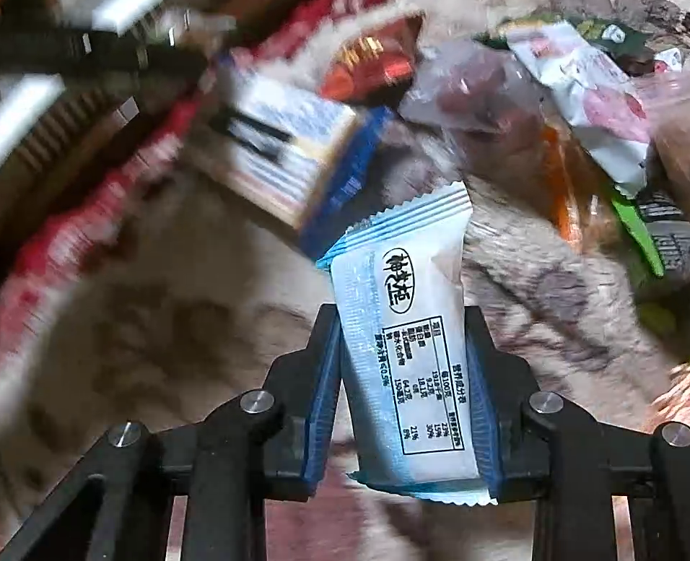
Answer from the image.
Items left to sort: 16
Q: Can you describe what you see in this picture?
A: My two dark gripper jaws hold a small white and light blue wrapped packet with Chinese text on it, above a patterned cloth or rug strewn with other packaged items.
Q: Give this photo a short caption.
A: Gripper holding a small wrapped packet
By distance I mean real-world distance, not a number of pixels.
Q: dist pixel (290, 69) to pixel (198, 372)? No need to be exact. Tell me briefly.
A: Close to 7 inches.
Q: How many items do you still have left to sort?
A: 16 items
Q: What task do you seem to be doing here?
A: I seem to be picking up or moving a small wrapped packet from among assorted packaged items.
